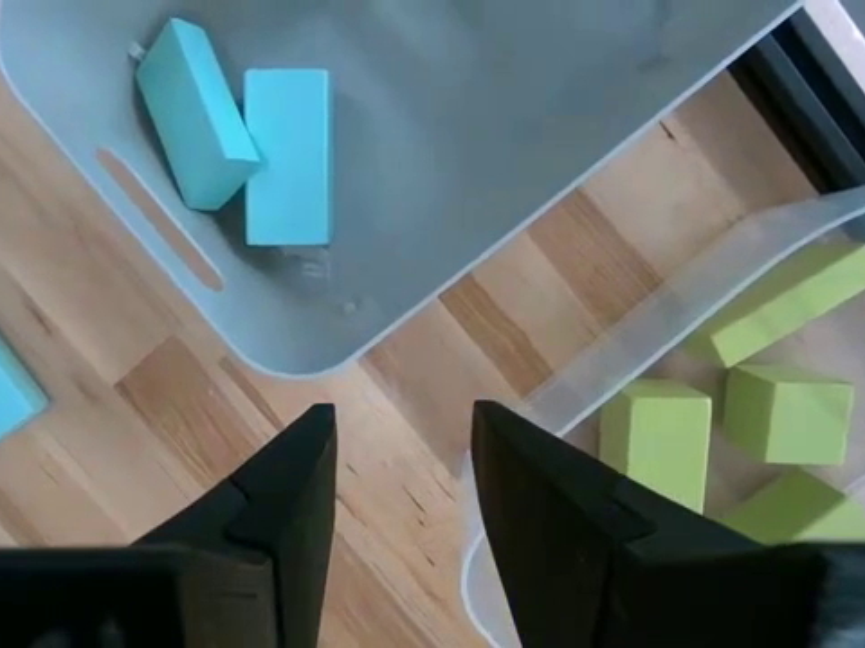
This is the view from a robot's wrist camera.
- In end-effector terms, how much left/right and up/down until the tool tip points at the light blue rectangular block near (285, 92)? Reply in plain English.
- Needs 3.5 cm to the left and 6.1 cm up to point at the light blue rectangular block near (285, 92).
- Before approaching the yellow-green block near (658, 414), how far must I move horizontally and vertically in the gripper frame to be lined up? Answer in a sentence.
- To line the gripper up with the yellow-green block near (658, 414) in its own frame, it should move 10.0 cm to the right and 4.9 cm down.
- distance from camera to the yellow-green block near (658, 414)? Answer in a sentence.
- It's about 21.2 cm away.
